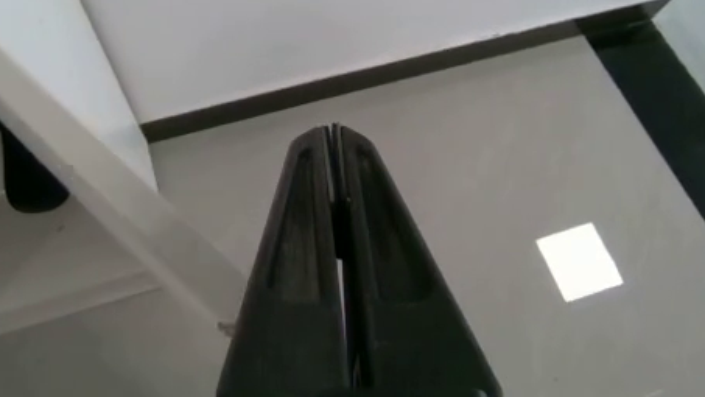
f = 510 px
Q1. camera to the spot at x=257, y=182 distance pls
A1. 937 millimetres

Q2. how far away is the spot at x=218, y=229 from the camera in this shot
A2. 903 millimetres

Q3. How much distance separates the camera from the spot at x=427, y=207?
A3. 1000 millimetres

Q4. Along the viewing direction, how far away is the spot at x=256, y=200?
A4. 929 millimetres

Q5. the depth at the spot at x=182, y=193?
A5. 918 millimetres

Q6. Looking at this photo, what's the depth of the spot at x=265, y=139?
A6. 916 millimetres

